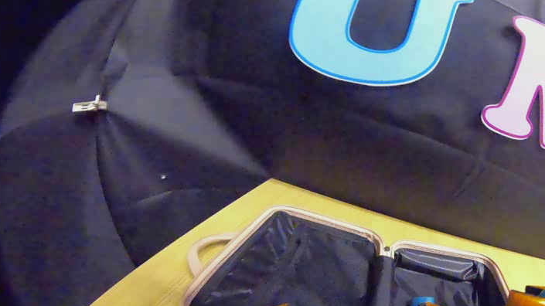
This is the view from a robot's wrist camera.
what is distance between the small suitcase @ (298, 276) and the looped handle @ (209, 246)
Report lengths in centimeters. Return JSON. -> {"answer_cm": 19.1}
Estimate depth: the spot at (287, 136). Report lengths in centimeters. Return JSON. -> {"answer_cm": 57.6}
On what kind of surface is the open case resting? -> The open case is resting on a light-coloured wooden surface.
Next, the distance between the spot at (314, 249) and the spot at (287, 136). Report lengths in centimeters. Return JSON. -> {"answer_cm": 30.6}
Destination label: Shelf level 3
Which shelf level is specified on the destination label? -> The destination label specifies shelf level 3.
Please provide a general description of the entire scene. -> An open case with a dark lining and a pale looped handle rests on a light wooden surface. Behind it hangs a black sheet with a small clip attached on the left, and large blue and pink letters appear on the sheet at the upper right. Some blue and orange items are partly visible at the bottom edge.
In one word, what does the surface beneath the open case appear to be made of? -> Wood
